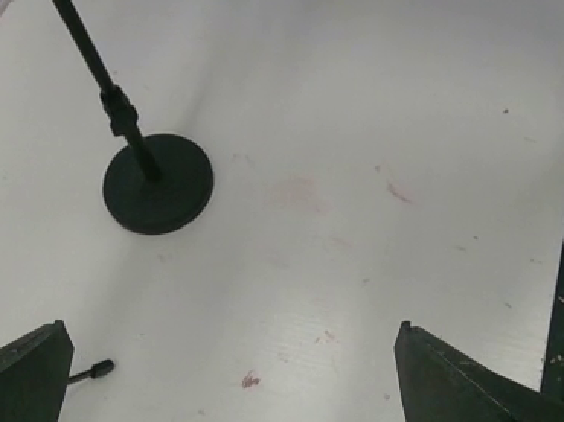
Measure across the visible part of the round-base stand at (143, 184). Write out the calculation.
Physical size ~ 11.2 cm
Edges: (104, 184), (212, 184)
Size in the image = 212 - 104 = 108 px
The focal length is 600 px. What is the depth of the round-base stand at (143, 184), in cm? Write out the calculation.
Depth = focal length * physical size / size in the image = 600 * 11.2 / 108 = 62.2 cm
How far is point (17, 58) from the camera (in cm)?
73.2
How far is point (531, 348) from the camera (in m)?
0.51
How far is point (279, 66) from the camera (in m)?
0.67
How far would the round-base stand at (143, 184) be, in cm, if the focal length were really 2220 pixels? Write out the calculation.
Depth = focal length * physical size / size in the image = 2220 * 11.2 / 108 = 230.2 cm
